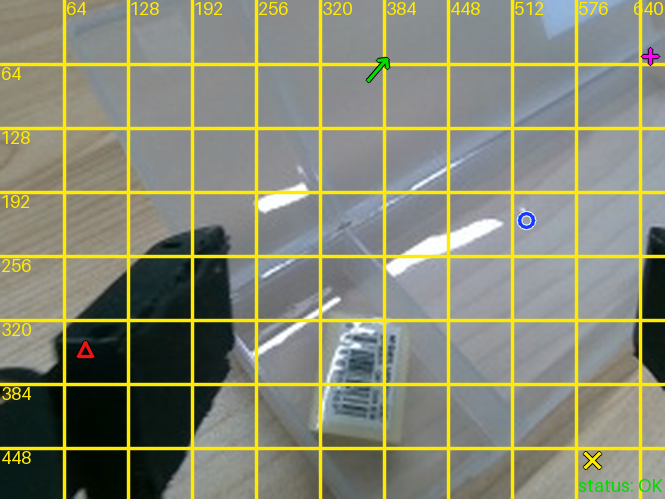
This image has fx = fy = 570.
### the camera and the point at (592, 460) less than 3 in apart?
no

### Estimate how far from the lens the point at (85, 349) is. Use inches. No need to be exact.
3 in

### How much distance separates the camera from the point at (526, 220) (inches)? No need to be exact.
8 in

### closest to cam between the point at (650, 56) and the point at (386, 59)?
the point at (386, 59)

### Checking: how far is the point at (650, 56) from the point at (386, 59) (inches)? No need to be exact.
5 in

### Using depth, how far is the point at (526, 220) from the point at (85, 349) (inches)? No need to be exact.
6 in

